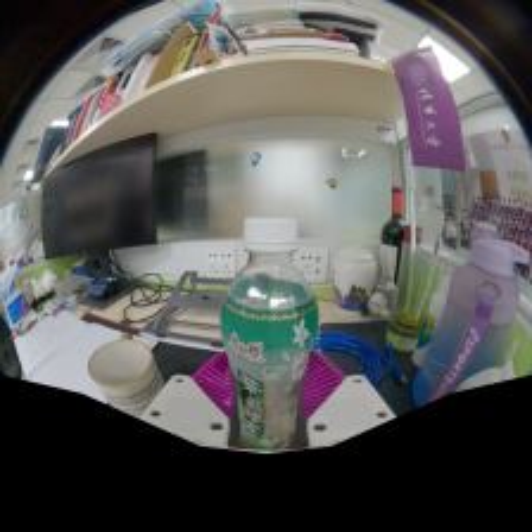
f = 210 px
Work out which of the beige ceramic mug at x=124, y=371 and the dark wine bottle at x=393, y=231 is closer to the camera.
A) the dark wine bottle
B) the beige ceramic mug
B
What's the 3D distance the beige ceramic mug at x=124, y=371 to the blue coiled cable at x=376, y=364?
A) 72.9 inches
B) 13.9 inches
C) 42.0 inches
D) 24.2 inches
B
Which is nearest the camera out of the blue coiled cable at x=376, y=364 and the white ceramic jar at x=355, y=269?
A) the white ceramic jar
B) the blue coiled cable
B
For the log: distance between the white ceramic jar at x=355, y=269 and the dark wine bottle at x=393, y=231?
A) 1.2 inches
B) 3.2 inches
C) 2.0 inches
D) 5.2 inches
D
